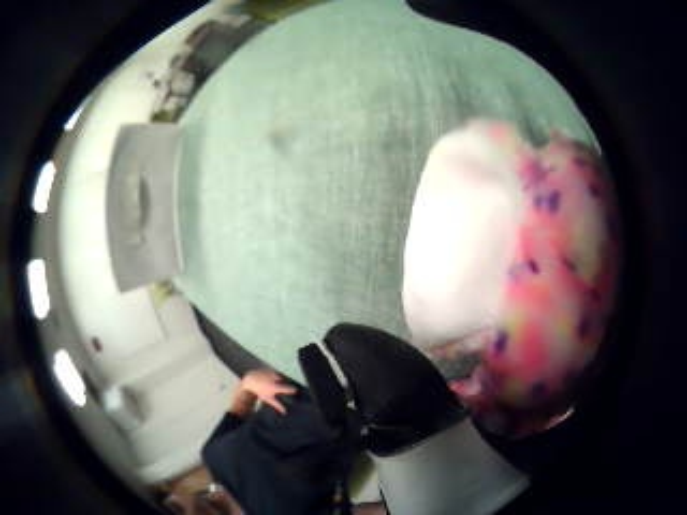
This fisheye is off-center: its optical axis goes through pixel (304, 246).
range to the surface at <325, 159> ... 4.1 in.
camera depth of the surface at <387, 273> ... 3.7 in.
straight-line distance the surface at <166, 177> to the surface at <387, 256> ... 14.3 in.
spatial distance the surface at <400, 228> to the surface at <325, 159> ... 2.6 in.
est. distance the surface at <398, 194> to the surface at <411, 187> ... 0.3 in.
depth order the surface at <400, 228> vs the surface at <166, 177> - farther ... The surface at <166, 177>.
